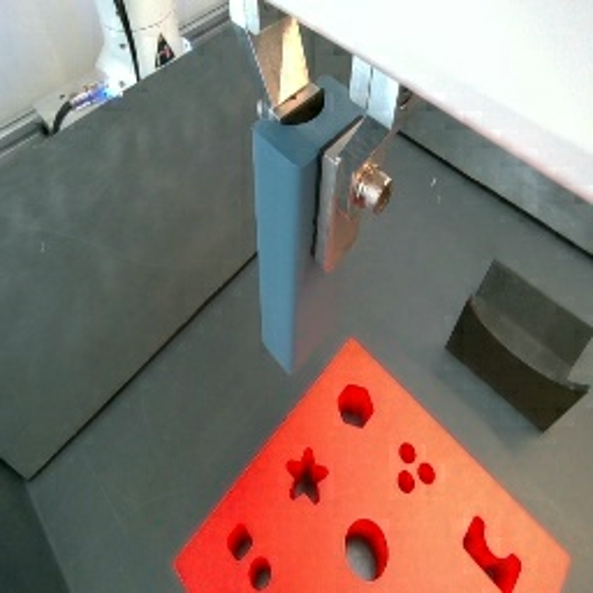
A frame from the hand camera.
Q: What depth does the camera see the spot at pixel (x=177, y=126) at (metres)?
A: 0.424 metres
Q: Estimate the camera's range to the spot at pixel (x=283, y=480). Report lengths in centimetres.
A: 31.8 centimetres
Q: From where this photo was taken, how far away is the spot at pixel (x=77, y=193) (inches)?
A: 14.4 inches
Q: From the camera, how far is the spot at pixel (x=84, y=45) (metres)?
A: 0.669 metres
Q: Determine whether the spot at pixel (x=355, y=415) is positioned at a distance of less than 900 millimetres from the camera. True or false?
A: true
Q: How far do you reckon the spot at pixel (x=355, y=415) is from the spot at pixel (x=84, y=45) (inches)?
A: 27.4 inches
